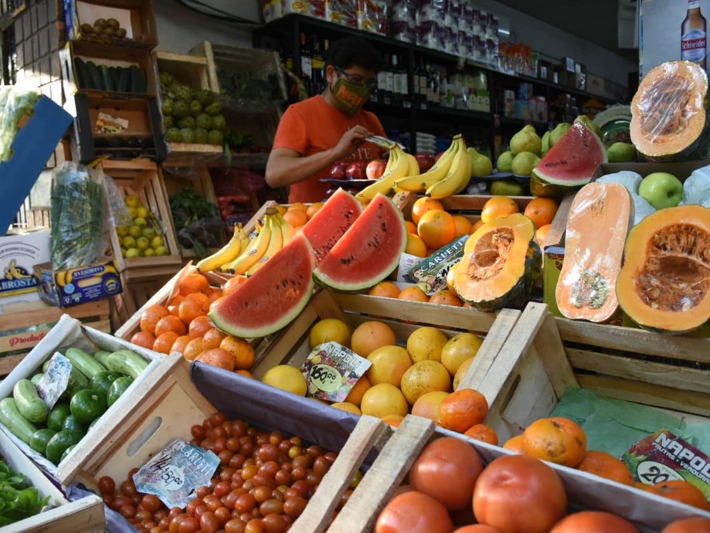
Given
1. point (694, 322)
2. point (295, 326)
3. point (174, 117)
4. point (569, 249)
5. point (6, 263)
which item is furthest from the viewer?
point (174, 117)

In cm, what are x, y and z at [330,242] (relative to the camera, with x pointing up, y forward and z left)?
(9, 210, 9)

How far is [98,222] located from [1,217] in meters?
0.54

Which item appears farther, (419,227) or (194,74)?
(194,74)

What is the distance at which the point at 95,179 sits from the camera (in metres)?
3.64

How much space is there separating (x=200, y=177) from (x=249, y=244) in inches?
85.4

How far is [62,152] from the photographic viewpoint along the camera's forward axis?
408 centimetres

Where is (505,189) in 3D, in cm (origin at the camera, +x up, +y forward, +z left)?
(30, 210, -58)

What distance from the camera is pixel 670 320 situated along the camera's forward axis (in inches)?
43.3

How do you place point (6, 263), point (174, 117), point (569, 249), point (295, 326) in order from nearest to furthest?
point (569, 249) → point (295, 326) → point (6, 263) → point (174, 117)

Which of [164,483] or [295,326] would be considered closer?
[164,483]

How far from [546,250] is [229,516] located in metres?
1.01

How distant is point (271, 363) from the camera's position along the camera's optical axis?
171cm

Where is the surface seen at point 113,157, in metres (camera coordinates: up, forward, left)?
(0.76, 3.82, 1.68)

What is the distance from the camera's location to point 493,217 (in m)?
1.85

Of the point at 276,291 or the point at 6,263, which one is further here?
the point at 6,263

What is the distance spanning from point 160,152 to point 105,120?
0.46 meters

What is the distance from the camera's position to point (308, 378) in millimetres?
1577

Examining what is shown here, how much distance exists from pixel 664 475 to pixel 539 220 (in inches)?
36.7

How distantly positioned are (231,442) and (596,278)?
1.01 meters

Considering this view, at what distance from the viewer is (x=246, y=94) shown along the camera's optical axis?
14.2ft

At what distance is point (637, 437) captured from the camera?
46.3 inches

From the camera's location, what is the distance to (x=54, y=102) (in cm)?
360
